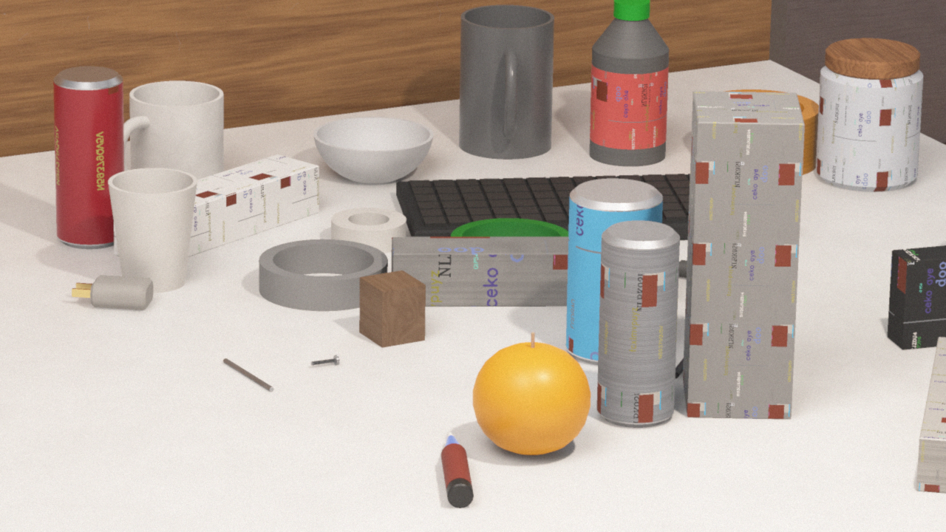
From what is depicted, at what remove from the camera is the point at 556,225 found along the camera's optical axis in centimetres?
291.8

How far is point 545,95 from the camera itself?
3.160 m

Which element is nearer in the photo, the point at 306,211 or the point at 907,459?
the point at 907,459

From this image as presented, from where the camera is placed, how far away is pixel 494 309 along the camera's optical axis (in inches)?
110.37

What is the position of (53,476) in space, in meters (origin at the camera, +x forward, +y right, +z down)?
(2.480, -0.275, 0.138)

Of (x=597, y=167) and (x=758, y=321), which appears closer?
(x=758, y=321)

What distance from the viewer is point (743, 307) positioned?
2573 mm

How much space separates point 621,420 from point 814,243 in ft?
1.435

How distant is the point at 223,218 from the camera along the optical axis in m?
2.928

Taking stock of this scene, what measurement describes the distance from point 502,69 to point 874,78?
31.0 cm

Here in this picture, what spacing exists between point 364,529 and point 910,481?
0.369 metres

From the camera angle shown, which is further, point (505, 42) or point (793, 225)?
point (505, 42)

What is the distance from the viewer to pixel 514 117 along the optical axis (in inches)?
122.53

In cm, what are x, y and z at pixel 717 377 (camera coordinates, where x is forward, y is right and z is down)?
(258.9, 16.7, 7.6)

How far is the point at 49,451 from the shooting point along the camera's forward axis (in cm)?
252.2

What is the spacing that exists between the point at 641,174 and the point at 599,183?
43.4cm

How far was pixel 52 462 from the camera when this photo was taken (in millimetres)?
2504
